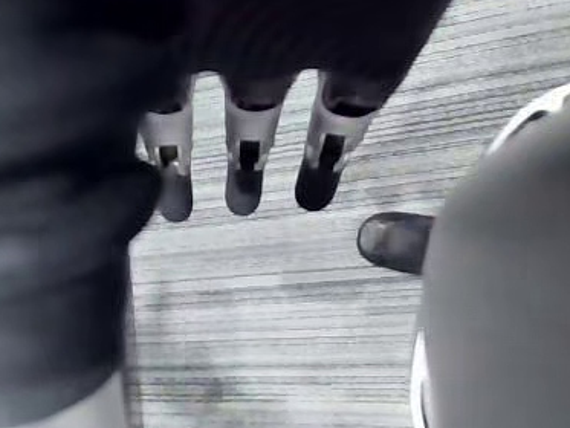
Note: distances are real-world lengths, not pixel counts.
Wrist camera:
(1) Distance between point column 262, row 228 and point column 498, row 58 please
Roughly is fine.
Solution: 333 mm.
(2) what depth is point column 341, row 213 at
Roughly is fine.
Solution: 605 mm.
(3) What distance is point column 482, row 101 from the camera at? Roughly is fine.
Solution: 582 mm.
